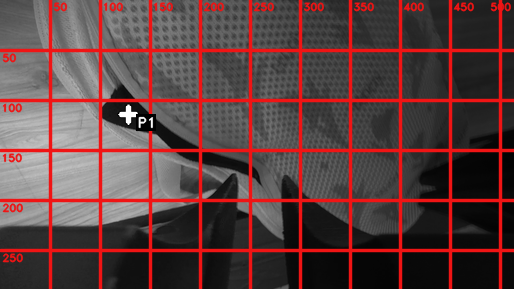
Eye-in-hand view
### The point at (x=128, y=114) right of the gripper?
No.

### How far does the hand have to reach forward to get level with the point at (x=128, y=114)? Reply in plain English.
In the pointing direction, the distance still to close between the jaws and the point at (x=128, y=114) is 1.7 cm.

